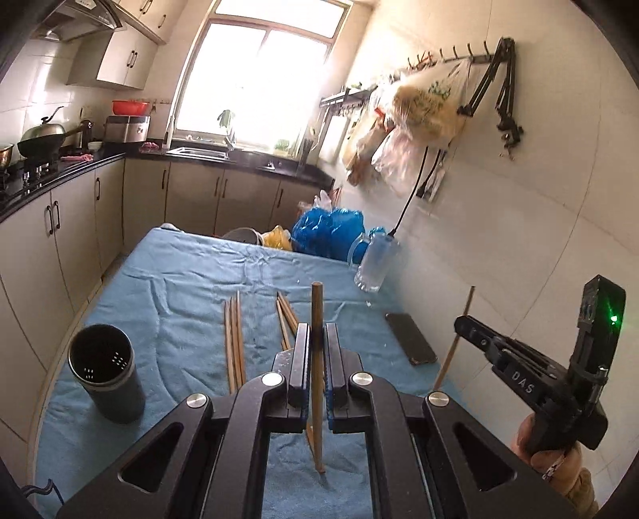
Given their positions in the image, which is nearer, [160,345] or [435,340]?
[160,345]

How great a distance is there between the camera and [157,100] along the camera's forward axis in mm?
1326

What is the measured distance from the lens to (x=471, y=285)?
550 mm

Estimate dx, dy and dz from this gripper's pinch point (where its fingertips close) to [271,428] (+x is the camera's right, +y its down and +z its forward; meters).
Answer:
(-0.015, 0.019, -0.062)

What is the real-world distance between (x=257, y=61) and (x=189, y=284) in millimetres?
2033

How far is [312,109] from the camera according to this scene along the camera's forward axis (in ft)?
5.619

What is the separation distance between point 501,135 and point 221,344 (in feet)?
2.680

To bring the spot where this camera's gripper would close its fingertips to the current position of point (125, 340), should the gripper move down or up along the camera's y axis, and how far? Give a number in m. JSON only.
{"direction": "down", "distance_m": 0.044}

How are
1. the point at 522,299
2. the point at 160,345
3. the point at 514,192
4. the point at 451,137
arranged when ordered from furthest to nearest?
the point at 451,137 > the point at 514,192 > the point at 522,299 > the point at 160,345

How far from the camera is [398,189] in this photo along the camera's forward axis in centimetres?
80.8

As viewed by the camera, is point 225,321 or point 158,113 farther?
point 158,113

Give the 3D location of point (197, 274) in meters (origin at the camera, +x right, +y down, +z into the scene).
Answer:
(-0.260, 0.016, 0.489)

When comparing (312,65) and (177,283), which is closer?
(177,283)

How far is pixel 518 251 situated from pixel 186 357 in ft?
2.267

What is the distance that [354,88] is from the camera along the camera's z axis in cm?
108.4

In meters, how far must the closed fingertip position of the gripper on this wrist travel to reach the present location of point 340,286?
0.522

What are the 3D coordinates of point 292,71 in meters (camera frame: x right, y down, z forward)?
(-0.211, -1.647, 1.575)

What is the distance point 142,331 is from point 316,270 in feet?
1.540

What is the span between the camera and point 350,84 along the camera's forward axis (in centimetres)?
152.0

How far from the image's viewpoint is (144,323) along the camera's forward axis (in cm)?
32.4

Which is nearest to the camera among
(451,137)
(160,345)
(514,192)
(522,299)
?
(160,345)

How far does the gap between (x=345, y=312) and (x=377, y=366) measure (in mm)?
156

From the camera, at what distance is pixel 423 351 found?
495 millimetres

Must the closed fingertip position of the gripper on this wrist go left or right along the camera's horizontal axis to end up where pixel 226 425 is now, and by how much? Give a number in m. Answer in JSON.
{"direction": "left", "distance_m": 0.027}

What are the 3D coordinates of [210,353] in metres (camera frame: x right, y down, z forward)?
(-0.165, 0.133, 0.338)

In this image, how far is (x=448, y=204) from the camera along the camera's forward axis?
2.145 feet

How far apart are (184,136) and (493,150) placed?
2.117 metres
